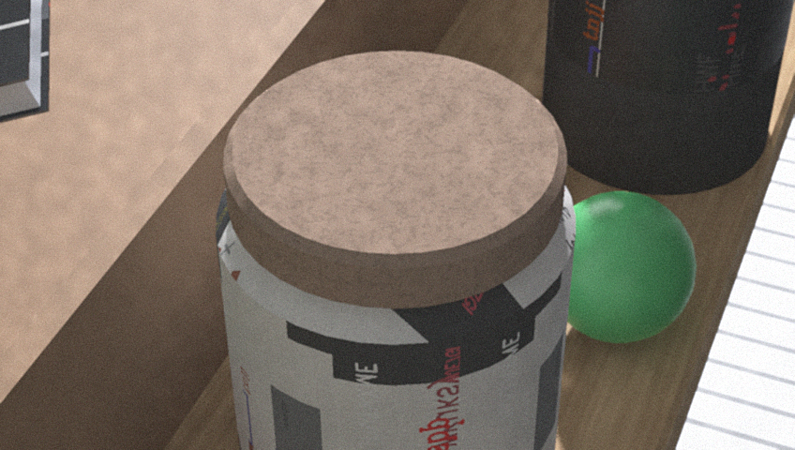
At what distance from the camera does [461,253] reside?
0.987ft

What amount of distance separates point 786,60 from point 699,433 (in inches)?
29.36

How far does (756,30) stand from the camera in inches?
17.90

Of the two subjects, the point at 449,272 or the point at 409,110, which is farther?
the point at 409,110

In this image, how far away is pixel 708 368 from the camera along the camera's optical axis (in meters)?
1.301

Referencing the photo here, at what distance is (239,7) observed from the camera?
1.862ft

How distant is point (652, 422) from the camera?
1.369 feet

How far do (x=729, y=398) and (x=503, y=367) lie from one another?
3.253 feet

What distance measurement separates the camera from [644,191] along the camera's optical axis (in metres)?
0.489

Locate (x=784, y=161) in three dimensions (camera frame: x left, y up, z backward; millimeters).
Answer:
(-382, 62, -1510)

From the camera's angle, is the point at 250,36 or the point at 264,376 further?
the point at 250,36

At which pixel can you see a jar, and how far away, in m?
(396,259), 0.299 m

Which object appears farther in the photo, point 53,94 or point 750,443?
point 750,443

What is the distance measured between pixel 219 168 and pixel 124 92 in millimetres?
140

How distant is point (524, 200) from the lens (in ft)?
1.021

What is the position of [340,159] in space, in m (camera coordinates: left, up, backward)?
(0.012, 0.014, -0.321)

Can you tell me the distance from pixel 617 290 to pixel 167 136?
0.568 ft

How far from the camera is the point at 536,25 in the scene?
22.14 inches
